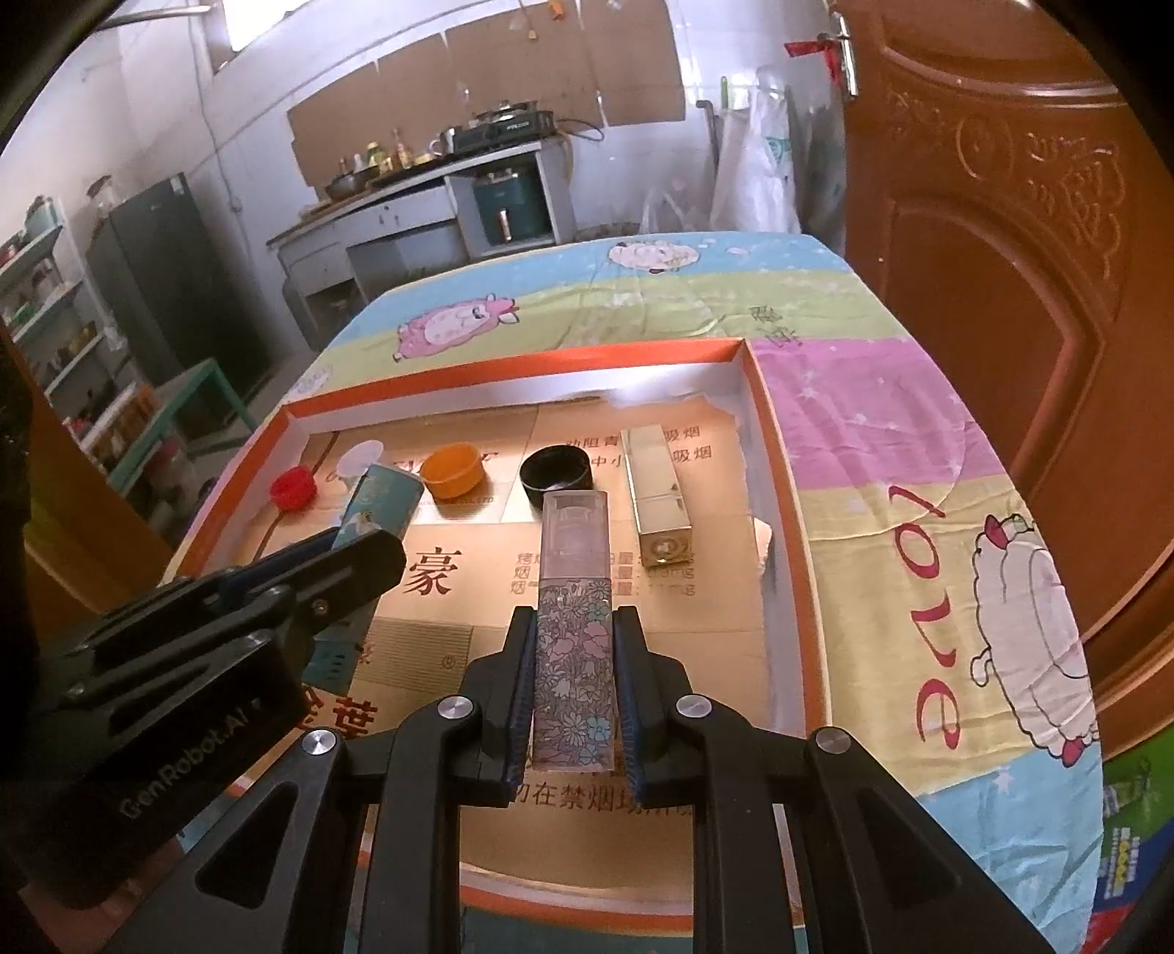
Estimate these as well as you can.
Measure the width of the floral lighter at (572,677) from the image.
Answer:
It measures about 1.9 cm.
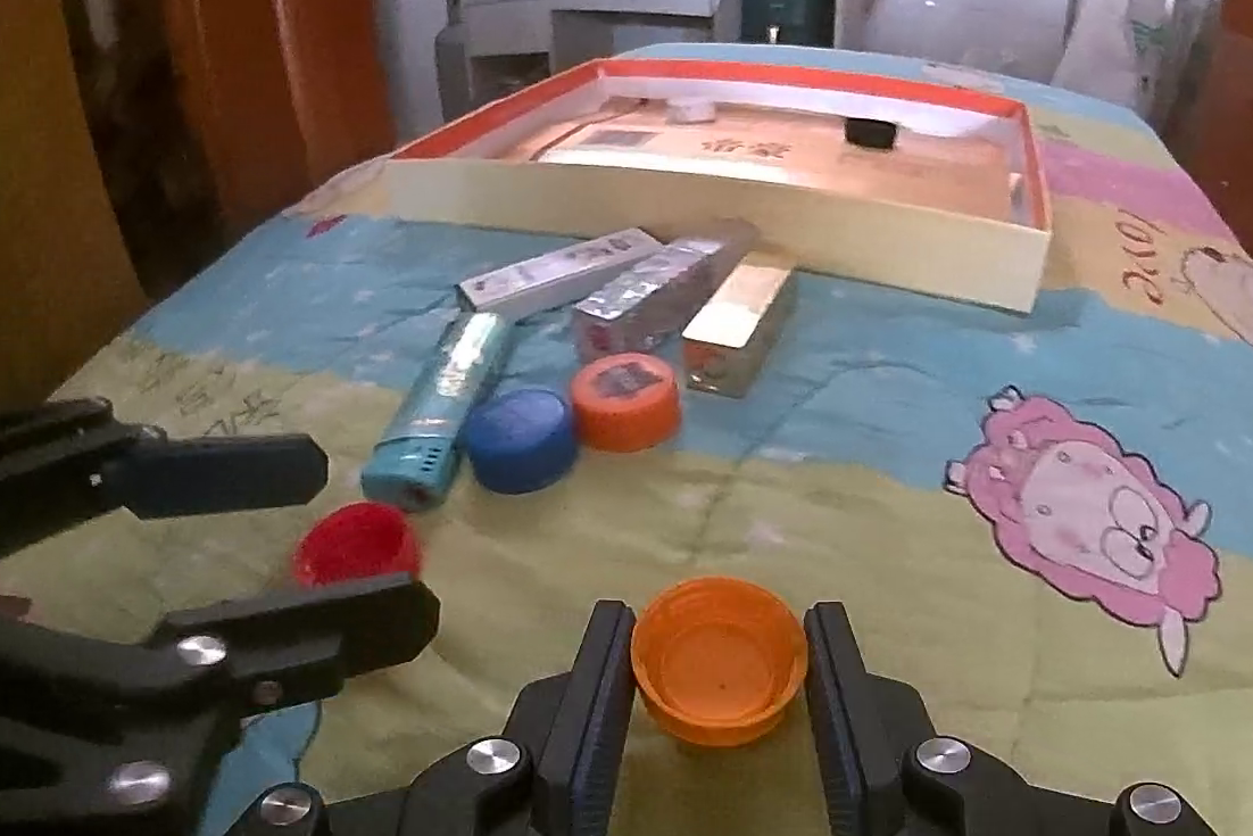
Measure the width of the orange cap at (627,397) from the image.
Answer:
It measures about 2.9 cm.
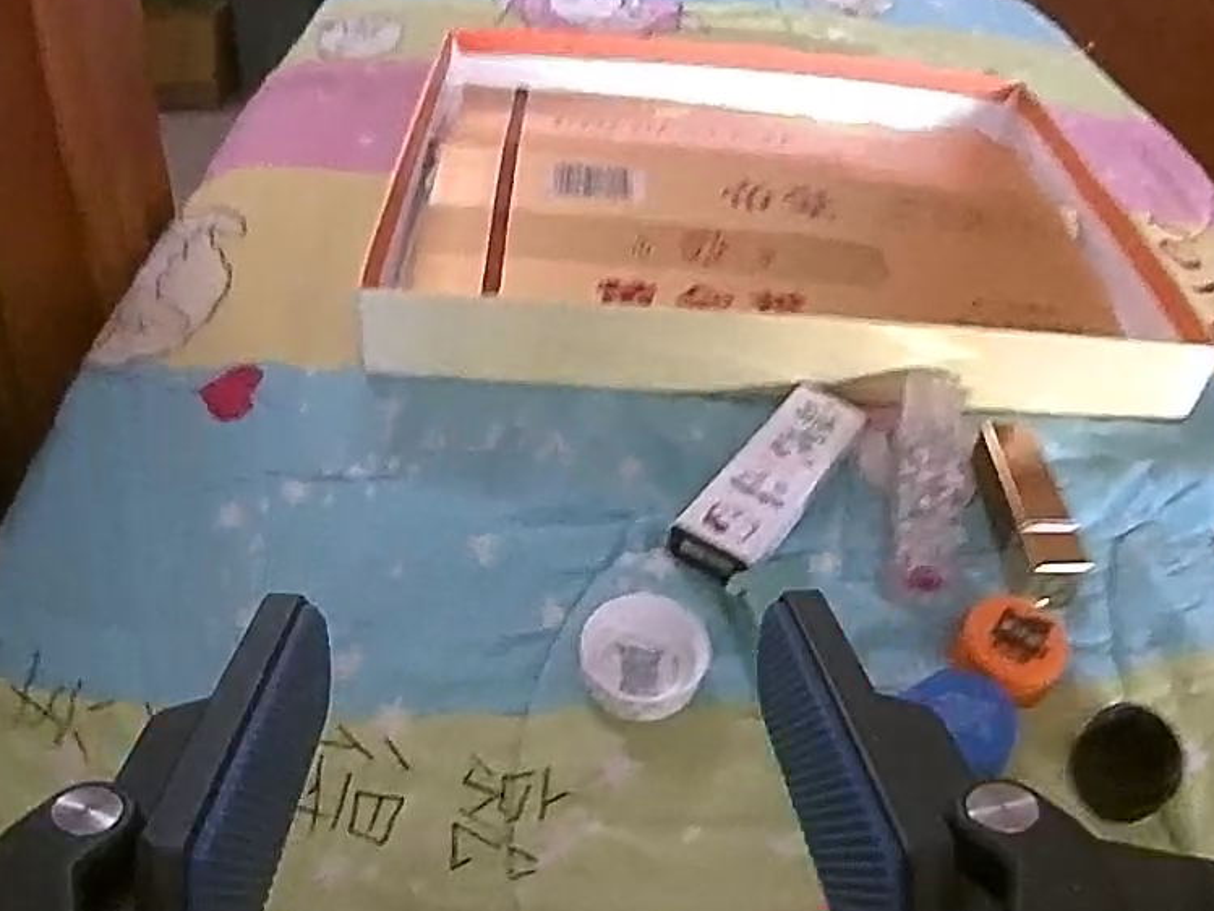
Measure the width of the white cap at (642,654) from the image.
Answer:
It measures about 3.2 cm.
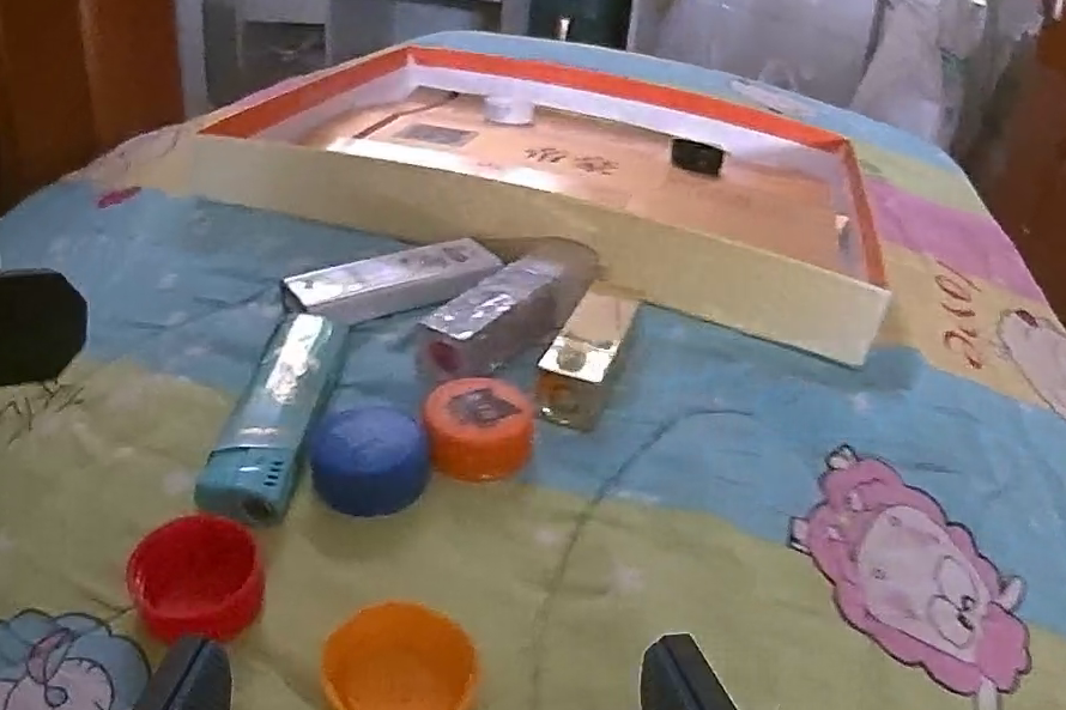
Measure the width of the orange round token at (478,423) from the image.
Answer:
It measures about 2.8 cm.
